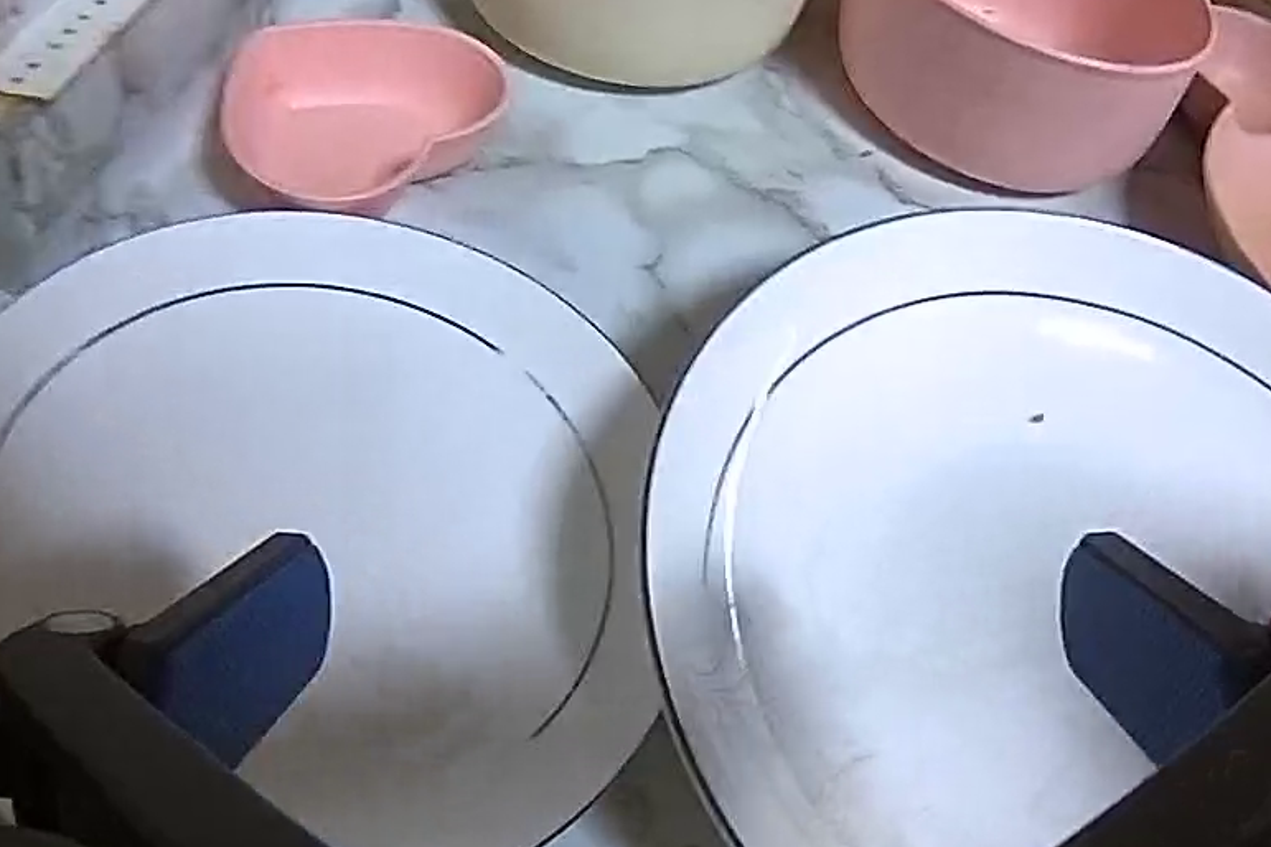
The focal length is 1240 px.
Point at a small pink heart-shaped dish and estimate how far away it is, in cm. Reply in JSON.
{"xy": [360, 109], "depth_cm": 32.0}
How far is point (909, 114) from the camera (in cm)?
34.5
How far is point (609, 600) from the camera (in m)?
0.237
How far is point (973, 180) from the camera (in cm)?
36.0
